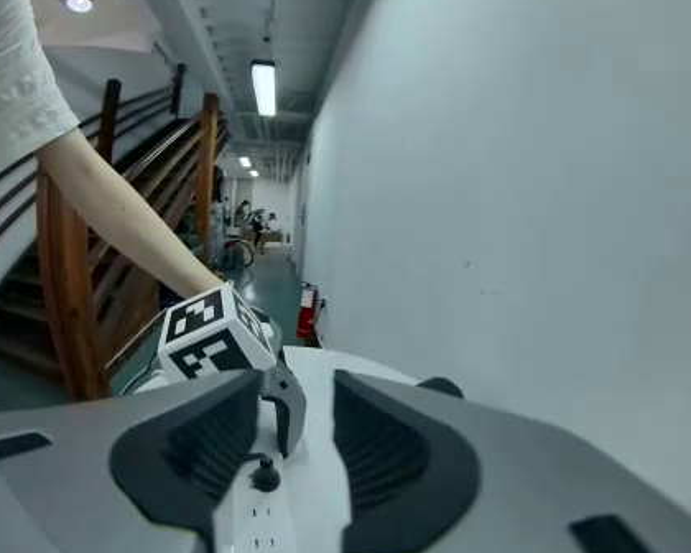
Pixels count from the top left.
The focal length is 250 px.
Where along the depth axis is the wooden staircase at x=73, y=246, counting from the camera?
0.583 m
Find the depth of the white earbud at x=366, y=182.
White earbud not visible
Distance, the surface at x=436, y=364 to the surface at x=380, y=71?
1.058 m
